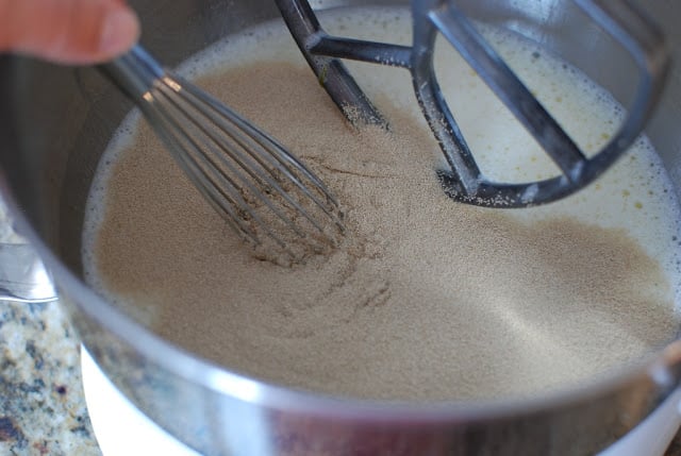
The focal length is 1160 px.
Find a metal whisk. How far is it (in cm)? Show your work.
Position in the image: (233, 163)
Edges: (118, 58), (327, 248)
Size in pixels = √((327 − 118)² + (248 − 58)²) = 282 px
Real size ≈ 9.5 cm
Depth = focal length × real size / size in pixels = 1160 × 9.5 / 282 = 39.1 cm
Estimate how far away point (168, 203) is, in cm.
41.6
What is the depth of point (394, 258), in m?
0.393
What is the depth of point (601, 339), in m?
0.386
